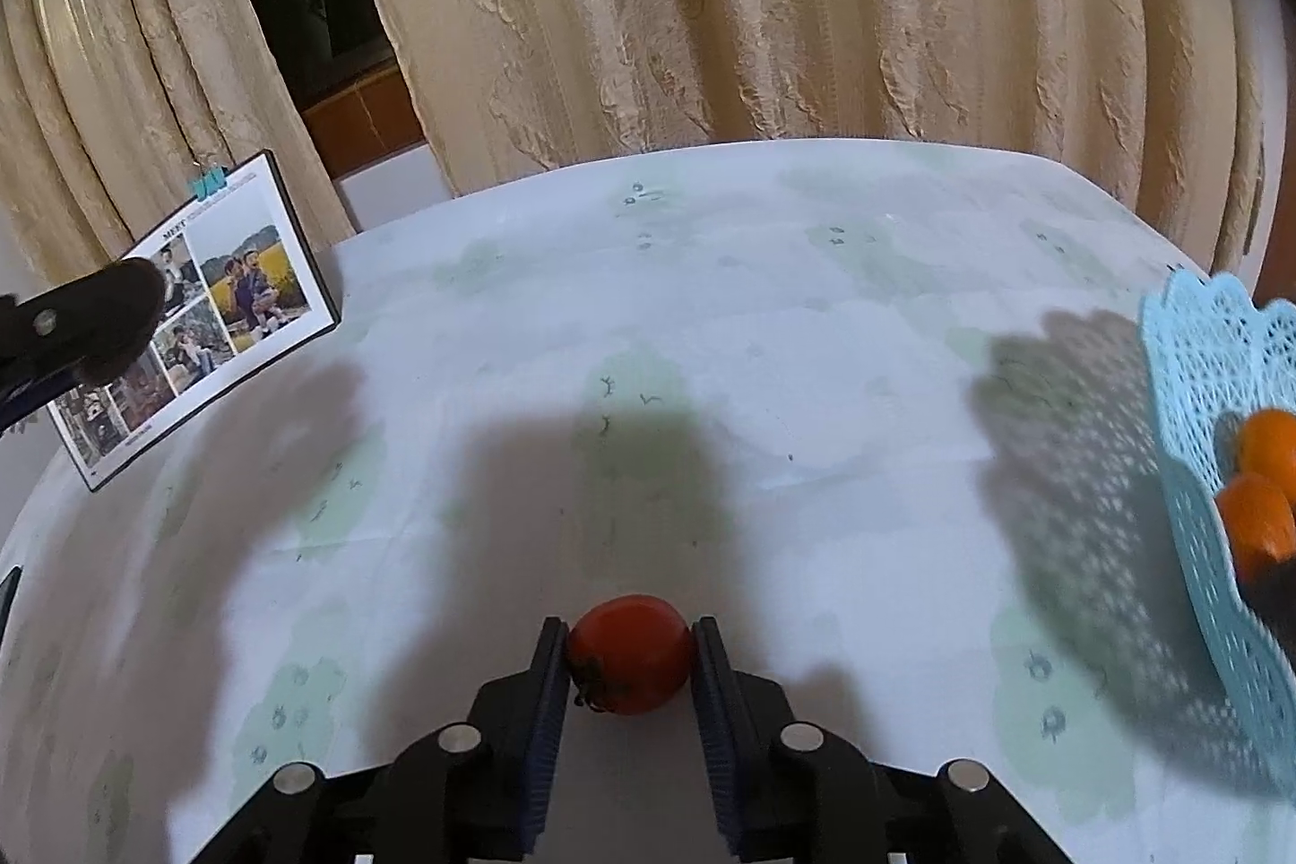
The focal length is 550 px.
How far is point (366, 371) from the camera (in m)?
0.264
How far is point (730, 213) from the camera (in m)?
0.282
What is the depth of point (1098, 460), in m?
0.131
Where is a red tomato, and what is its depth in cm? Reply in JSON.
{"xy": [633, 648], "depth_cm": 10.9}
